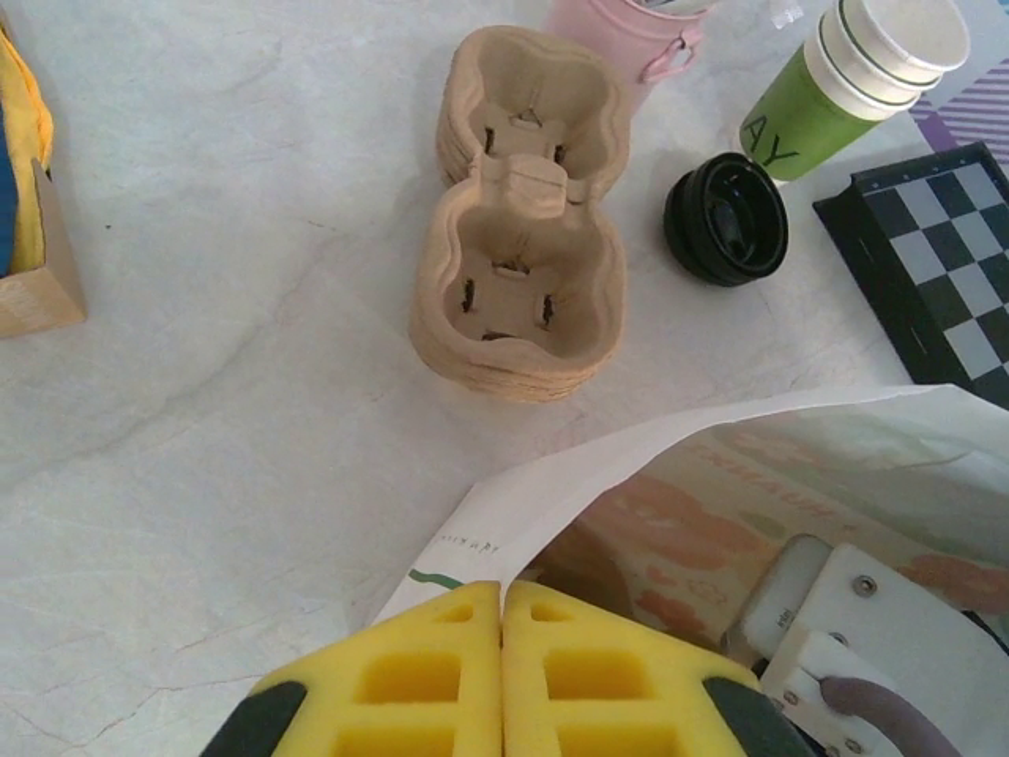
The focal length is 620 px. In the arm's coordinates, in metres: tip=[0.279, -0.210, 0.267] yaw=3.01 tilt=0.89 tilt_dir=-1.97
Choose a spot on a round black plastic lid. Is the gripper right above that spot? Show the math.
Round black plastic lid: pixel (726, 221)
Going straight down, the gripper lands at: (345, 629)
Offset right in the picture ≈ 0.242 m
Offset up in the picture ≈ 0.271 m
Picture right, in the arm's axes = (cos(yaw), sin(yaw)) = (cos(3.01), sin(3.01)) = (-0.991, 0.131)
Picture up, in the arm's axes = (-sin(yaw), cos(yaw)) = (-0.131, -0.991)
Move = offset right × picture right + offset up × picture up = 0.242 × (-0.991, 0.131) + 0.271 × (-0.131, -0.991) = (-0.275, -0.237) m
Goal = tip + move = (0.279, -0.210) + (-0.275, -0.237) = (0.004, -0.447) m
Distance to move = √((-0.275)² + (-0.237)²) = 0.363 m
Lined up (within 0.02 m)? 0.363 ≥ 0.02, so no
